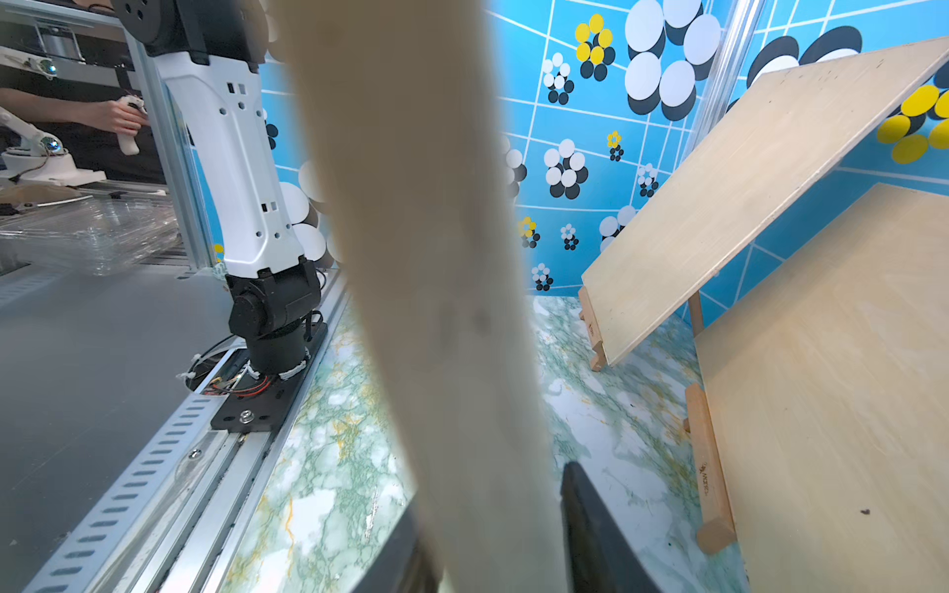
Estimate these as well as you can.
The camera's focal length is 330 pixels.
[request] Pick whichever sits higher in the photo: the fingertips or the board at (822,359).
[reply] The board at (822,359).
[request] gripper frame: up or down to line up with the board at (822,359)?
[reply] down
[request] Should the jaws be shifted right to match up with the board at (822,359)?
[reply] Yes.
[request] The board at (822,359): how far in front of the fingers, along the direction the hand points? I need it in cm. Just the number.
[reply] 20.6
